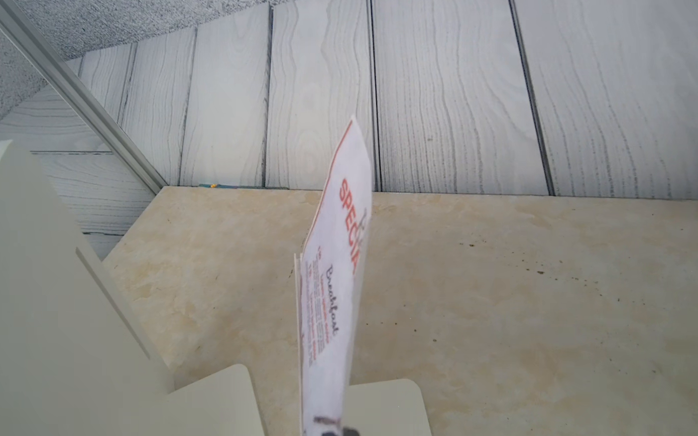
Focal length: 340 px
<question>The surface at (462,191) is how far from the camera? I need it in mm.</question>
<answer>472 mm</answer>
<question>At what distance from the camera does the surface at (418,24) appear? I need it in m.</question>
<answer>0.376 m</answer>
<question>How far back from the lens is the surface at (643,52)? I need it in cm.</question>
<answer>31.3 cm</answer>
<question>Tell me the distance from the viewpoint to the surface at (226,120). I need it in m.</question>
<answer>0.557 m</answer>
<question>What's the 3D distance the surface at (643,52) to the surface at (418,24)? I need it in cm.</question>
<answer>20.2 cm</answer>
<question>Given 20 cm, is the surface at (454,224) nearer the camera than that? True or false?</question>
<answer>False</answer>
